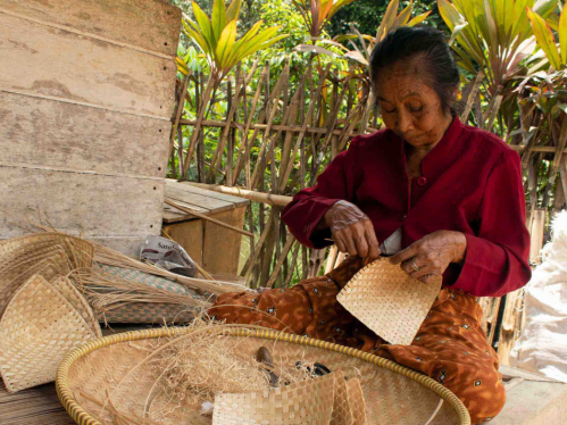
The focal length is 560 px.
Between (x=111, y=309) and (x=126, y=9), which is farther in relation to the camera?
(x=126, y=9)

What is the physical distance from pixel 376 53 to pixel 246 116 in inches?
89.8

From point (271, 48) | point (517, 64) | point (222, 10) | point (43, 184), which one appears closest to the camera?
point (43, 184)

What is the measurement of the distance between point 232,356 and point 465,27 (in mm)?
2004

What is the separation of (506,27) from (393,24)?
890 millimetres

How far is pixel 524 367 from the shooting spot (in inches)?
94.6

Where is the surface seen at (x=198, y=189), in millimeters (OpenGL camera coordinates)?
(-543, 148, -3564)

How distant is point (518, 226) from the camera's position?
1493mm

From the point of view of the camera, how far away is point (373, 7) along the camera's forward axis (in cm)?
907

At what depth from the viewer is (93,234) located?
2234 millimetres

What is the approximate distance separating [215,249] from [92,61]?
1357 mm

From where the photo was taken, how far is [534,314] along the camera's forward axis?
7.98 feet

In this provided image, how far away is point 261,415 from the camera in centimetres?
101

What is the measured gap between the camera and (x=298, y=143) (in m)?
3.42

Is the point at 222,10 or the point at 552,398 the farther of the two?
the point at 222,10

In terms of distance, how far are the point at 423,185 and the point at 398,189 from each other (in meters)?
0.08

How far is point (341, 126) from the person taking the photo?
3440 mm

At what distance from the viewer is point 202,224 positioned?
9.74ft

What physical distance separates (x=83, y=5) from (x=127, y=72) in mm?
292

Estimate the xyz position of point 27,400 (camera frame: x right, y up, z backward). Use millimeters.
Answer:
(-538, -396, -1166)

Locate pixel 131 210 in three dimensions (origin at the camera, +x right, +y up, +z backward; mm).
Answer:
(-637, 7, -2333)

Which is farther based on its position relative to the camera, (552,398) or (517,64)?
(517,64)

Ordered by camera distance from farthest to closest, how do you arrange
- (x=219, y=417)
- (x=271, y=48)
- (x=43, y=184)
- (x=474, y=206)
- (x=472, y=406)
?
(x=271, y=48)
(x=43, y=184)
(x=474, y=206)
(x=472, y=406)
(x=219, y=417)
